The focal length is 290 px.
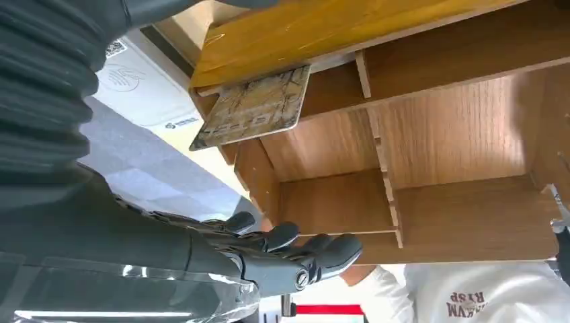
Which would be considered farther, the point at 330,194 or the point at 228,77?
the point at 330,194

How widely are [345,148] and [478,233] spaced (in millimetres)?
117

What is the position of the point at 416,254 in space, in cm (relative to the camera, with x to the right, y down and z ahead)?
(10.2, 7.1, 22.5)

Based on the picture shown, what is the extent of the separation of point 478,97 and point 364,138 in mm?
79

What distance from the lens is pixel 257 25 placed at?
0.182 meters

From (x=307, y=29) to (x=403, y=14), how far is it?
0.050m

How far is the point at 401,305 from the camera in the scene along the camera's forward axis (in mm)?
850

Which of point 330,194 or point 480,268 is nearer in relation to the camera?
point 330,194

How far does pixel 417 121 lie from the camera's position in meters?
0.208

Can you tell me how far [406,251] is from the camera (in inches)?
9.02

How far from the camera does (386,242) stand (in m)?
0.238

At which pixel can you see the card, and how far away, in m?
[255, 108], 0.138 m

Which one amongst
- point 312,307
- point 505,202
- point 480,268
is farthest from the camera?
point 312,307

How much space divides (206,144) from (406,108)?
14.3 centimetres

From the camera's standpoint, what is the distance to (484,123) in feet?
0.653

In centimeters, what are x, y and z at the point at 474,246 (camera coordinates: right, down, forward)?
(13.9, 6.1, 21.2)

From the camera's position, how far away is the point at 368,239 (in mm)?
246

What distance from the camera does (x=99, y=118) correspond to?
5.068 feet
